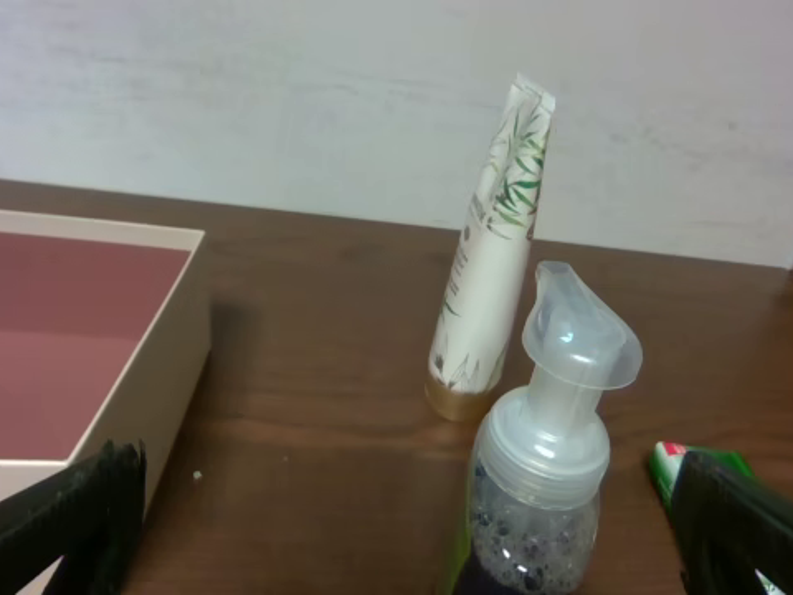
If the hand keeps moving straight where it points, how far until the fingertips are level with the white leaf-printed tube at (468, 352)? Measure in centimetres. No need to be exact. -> About 21 cm
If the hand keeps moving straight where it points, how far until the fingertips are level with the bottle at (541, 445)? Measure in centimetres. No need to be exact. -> About 6 cm
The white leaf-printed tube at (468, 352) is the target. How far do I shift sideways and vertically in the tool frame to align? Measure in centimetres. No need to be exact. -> 4 cm right, then 10 cm down
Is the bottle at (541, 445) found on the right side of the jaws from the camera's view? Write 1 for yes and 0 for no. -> 1
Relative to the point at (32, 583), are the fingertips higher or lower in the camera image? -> Higher
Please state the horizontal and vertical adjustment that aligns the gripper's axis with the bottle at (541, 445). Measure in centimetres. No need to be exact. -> 4 cm right, then 4 cm down
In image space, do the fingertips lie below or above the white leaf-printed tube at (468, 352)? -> Below
